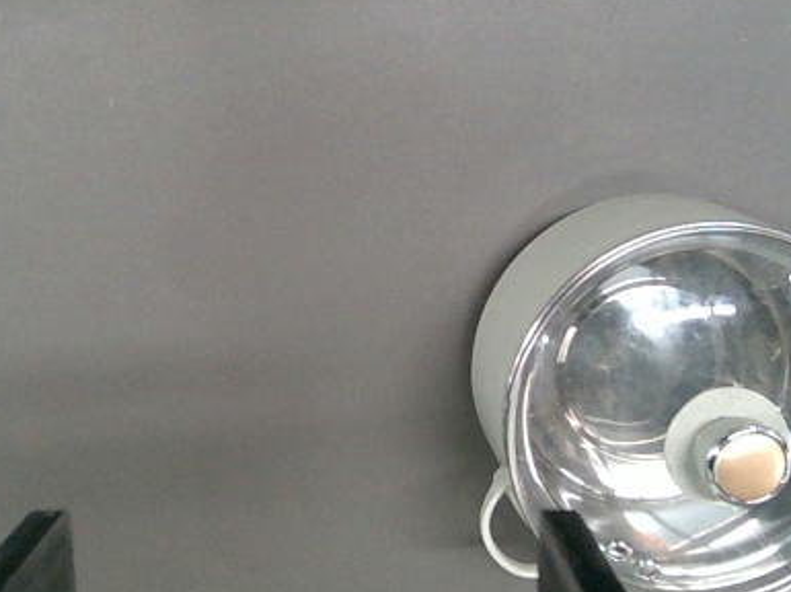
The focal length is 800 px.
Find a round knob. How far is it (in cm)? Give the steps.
Location: (750, 461)
Opposite edges: (712, 484), (785, 448)
Apparent size = √((785 - 712)² + (484 - 448)²) = 81 px
True size ≈ 4.4 cm
Depth = focal length · true size / apparent size = 800 · 4.4 / 81 = 43.5 cm
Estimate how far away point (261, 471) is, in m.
0.62
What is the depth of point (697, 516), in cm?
52.1
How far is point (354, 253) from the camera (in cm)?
58.7
